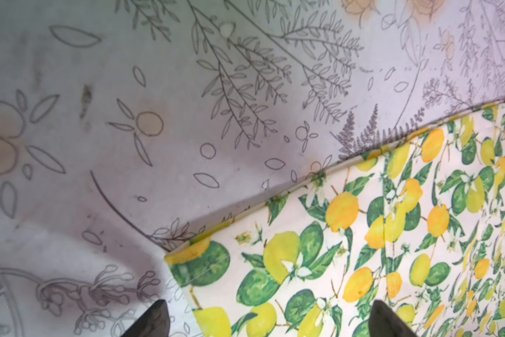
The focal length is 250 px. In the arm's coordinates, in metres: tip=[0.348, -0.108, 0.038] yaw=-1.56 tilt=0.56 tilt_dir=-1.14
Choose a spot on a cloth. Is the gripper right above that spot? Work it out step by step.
Cloth: pixel (449, 228)
Going straight down, the gripper lands at: (241, 277)
Gap right in the image: about 0.184 m
Gap up in the image: about -0.022 m (measured parallel to the ground, though from here the point appears above the landing spot)
Image right, in the arm's axes = (cos(yaw), sin(yaw)) = (cos(-1.56), sin(-1.56)) = (0.011, -1.000)
Image up, in the arm's axes = (-sin(yaw), cos(yaw)) = (1.000, 0.011)
Move = gap right * image right + gap up * image up = 0.184 * (0.011, -1.000) + (-0.022) * (1.000, 0.011) = (-0.020, -0.184) m
Target = tip + move = (0.348, -0.108) + (-0.020, -0.184) = (0.328, -0.292) m
Length of the move = sqrt((-0.020)^2 + (-0.184)^2) = 0.185 m
Lined up (within 0.02 m)? 0.185 >= 0.02, so no
